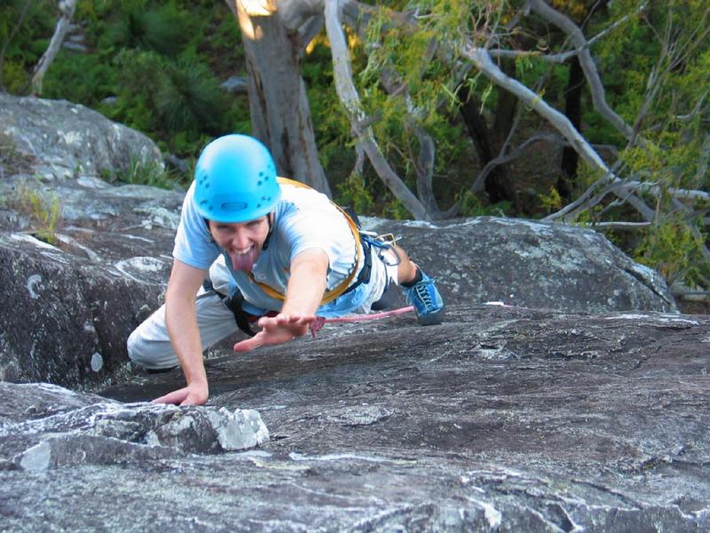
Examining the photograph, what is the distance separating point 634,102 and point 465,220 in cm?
459

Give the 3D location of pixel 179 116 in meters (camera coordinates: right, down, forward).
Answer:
(-3.06, -2.61, 16.72)

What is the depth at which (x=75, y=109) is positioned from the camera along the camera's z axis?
995 cm

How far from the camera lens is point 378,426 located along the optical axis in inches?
107

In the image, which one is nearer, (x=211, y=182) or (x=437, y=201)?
(x=211, y=182)

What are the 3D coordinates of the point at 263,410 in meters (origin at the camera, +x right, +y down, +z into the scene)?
(-0.30, 0.47, 3.13)

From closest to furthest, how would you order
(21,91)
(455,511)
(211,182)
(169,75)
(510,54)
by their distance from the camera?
(455,511) → (211,182) → (510,54) → (21,91) → (169,75)

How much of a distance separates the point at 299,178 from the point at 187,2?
10879 mm

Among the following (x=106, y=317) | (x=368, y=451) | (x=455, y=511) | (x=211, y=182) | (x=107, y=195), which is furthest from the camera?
(x=107, y=195)

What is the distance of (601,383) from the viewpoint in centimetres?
319

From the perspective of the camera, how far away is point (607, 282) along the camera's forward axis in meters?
6.82

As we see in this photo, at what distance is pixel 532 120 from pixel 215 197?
1380cm

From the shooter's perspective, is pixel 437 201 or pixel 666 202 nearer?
pixel 666 202

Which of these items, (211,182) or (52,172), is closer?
(211,182)

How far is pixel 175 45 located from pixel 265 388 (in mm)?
17173

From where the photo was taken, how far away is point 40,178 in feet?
26.1

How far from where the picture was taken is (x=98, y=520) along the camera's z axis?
178 centimetres

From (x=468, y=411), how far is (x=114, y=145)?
298 inches

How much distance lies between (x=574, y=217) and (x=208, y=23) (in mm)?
12638

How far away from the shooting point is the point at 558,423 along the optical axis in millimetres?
2670

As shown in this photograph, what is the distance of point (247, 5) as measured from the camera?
10922mm

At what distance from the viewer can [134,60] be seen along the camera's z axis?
52.4 feet

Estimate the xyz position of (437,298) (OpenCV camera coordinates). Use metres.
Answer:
(0.41, 0.16, 4.82)
